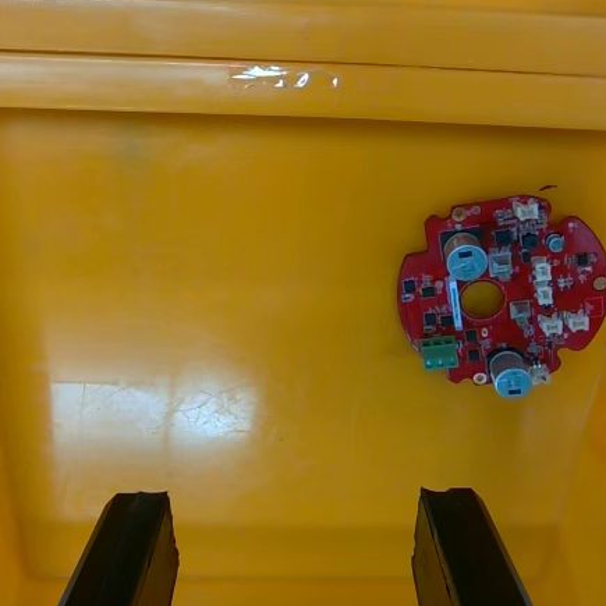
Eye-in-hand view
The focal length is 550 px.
Prompt: how wide the circuit board located at (549,289) is? Reply in plain English.
Response: Roughly 8.5 cm.

Prompt: Tell me the distance from the viewpoint to the circuit board located at (549,289). Reply in plain English.
Response: Close to 23.2 cm.

